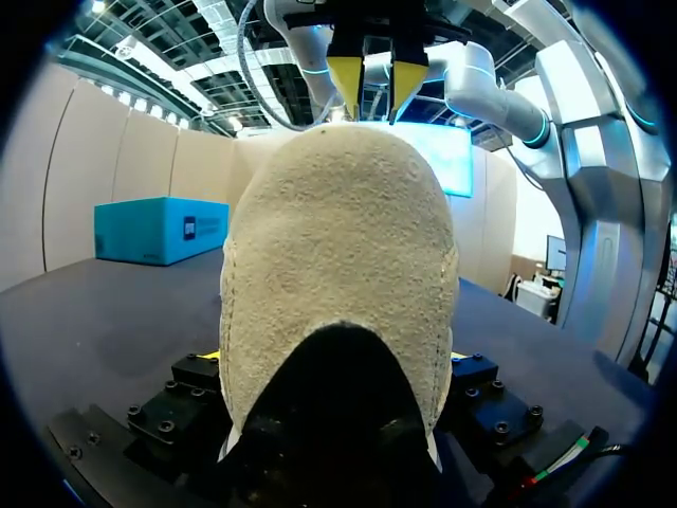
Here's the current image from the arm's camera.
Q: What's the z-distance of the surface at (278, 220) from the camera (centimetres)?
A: around 6.4 centimetres
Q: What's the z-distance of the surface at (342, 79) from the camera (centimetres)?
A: around 9.3 centimetres
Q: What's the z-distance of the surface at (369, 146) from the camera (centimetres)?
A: around 6.4 centimetres
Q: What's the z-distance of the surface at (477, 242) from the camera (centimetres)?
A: around 217.8 centimetres
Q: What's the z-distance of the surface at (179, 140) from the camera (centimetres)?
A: around 174.8 centimetres
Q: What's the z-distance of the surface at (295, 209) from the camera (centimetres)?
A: around 6.4 centimetres
